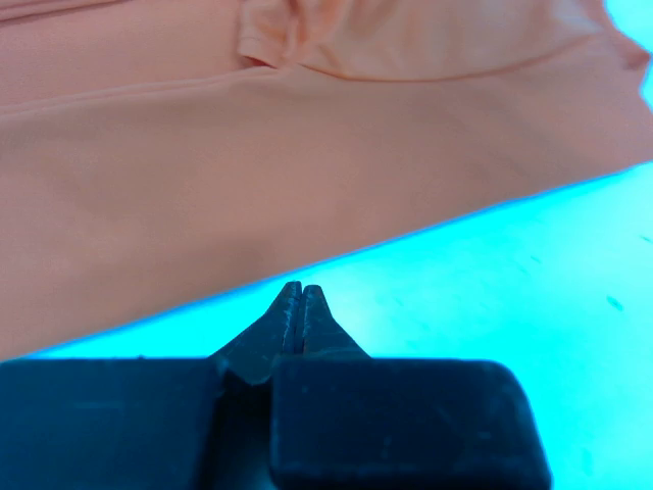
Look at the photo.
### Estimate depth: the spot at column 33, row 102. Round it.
about 7 in

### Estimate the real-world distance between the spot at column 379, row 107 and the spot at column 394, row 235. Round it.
about 3 in

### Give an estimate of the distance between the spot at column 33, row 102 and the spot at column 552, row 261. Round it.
about 12 in

